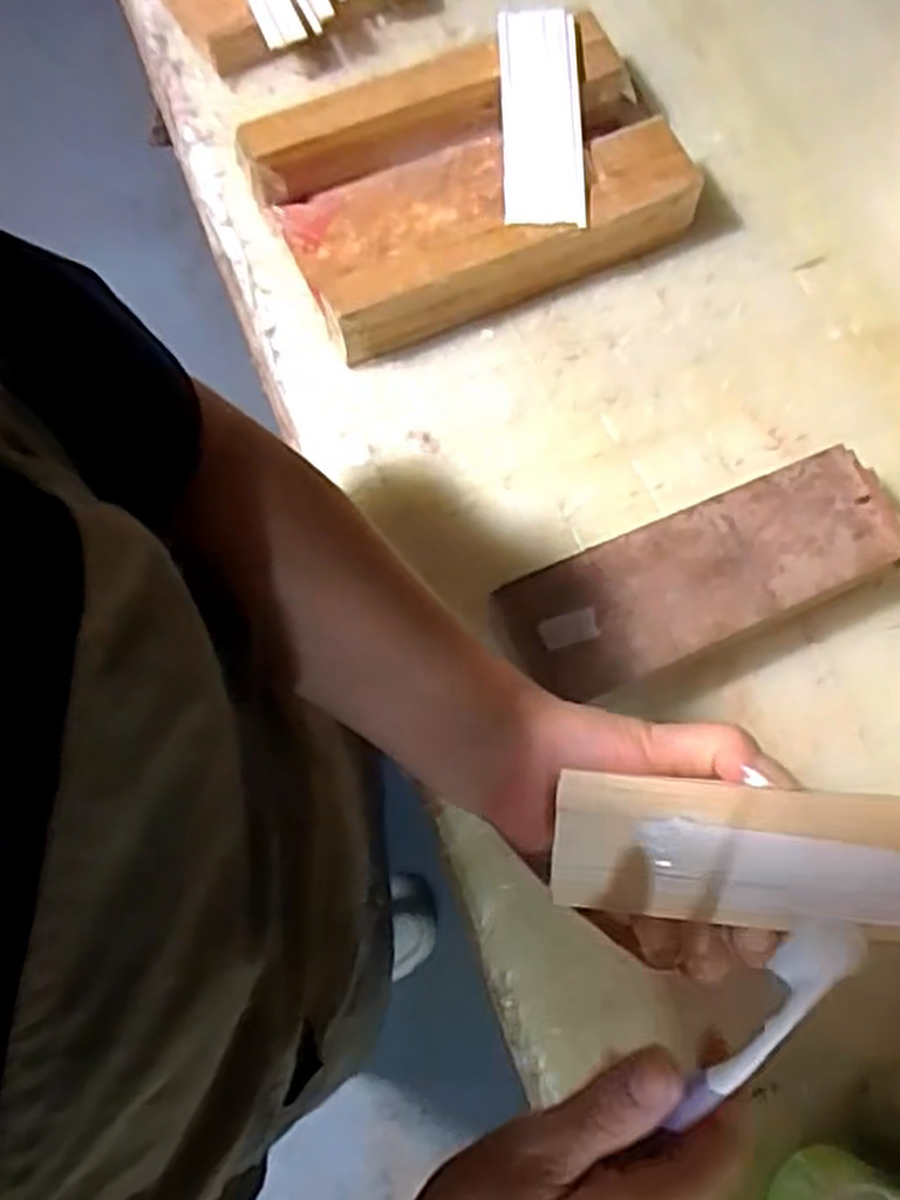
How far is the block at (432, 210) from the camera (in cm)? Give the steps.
Edge pixels: (293, 260), (663, 118)
Real span: about 28.3 cm
Span in the image = sqrt((663 - 293)^2 + (260 - 118)^2) = 396 px
Focal length: about 930 px
Distance from the camera = focal length * real span / span in the image = 930 * 28.3 / 396 = 66.5 cm
